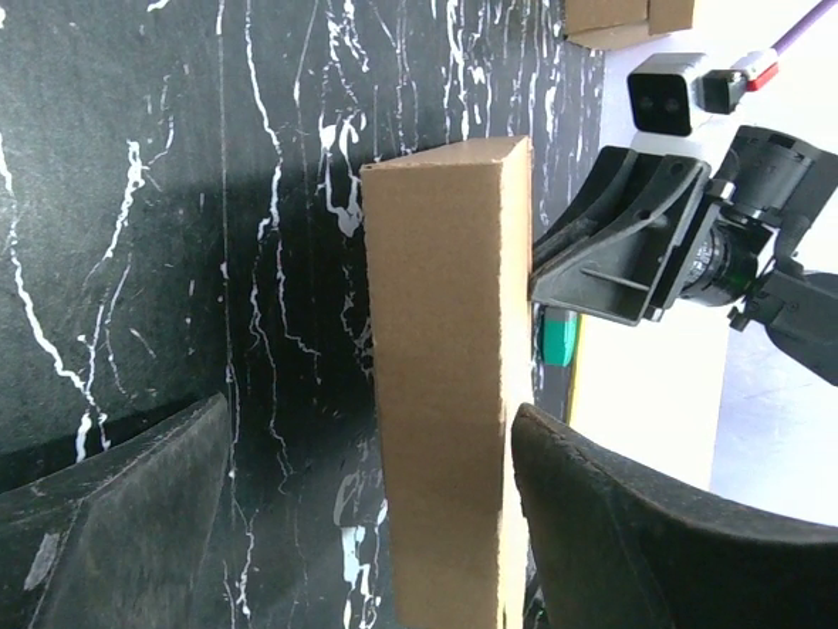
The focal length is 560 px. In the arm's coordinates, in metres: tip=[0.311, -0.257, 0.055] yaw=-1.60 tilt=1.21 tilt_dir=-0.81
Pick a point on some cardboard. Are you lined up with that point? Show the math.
Cardboard: pixel (448, 209)
Going straight down, the gripper lands at: (366, 415)
Offset right in the picture ≈ -0.008 m (measured parallel to the ground, though from here the point appears right of the landing spot)
Offset up in the picture ≈ 0.052 m
Picture right, in the arm's axes = (cos(yaw), sin(yaw)) = (cos(-1.60), sin(-1.60)) = (-0.029, -1.000)
Picture up, in the arm's axes = (-sin(yaw), cos(yaw)) = (1.000, -0.029)
Move = offset right × picture right + offset up × picture up = -0.008 × (-0.029, -1.000) + 0.052 × (1.000, -0.029) = (0.052, 0.006) m
Goal = tip + move = (0.311, -0.257) + (0.052, 0.006) = (0.363, -0.251) m
Length of the move = √(0.052² + 0.006²) = 0.052 m
Lined up (within 0.02 m)? 0.052 ≥ 0.02, so no
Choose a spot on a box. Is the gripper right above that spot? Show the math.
Box: pixel (602, 24)
Going straight down, the gripper lands at: (366, 415)
Offset right in the picture ≈ 0.371 m
Offset up in the picture ≈ 0.229 m
Picture right, in the arm's axes = (cos(yaw), sin(yaw)) = (cos(-1.60), sin(-1.60)) = (-0.029, -1.000)
Picture up, in the arm's axes = (-sin(yaw), cos(yaw)) = (1.000, -0.029)
Move = offset right × picture right + offset up × picture up = 0.371 × (-0.029, -1.000) + 0.229 × (1.000, -0.029) = (0.218, -0.378) m
Goal = tip + move = (0.311, -0.257) + (0.218, -0.378) = (0.529, -0.635) m
Length of the move = √(0.218² + (-0.378)²) = 0.436 m
Lined up (within 0.02 m)? 0.436 ≥ 0.02, so no
